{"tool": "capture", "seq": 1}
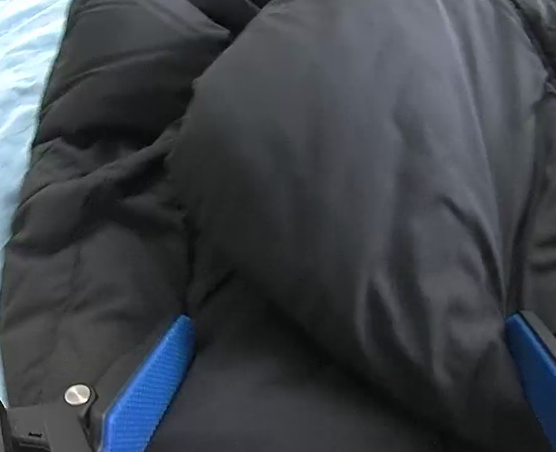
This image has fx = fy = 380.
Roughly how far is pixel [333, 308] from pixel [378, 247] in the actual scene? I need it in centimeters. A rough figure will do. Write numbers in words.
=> two centimetres
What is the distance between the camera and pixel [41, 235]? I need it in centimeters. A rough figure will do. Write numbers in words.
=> fourteen centimetres
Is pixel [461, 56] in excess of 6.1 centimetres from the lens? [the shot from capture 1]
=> yes
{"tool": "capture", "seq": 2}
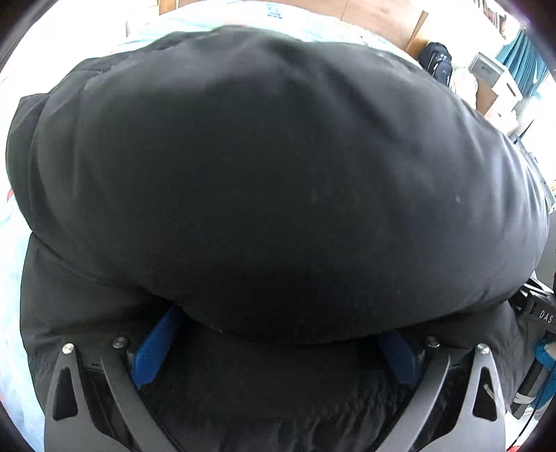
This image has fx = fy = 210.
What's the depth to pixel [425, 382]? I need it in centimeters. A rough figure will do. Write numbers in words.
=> five centimetres
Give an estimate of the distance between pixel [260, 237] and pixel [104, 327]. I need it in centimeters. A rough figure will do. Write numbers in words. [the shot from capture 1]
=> six centimetres
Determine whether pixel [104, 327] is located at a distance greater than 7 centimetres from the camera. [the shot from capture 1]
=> yes
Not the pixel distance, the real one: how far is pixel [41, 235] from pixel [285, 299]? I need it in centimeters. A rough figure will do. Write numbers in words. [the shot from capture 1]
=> eleven centimetres
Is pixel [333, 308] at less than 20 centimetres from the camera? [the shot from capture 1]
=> yes
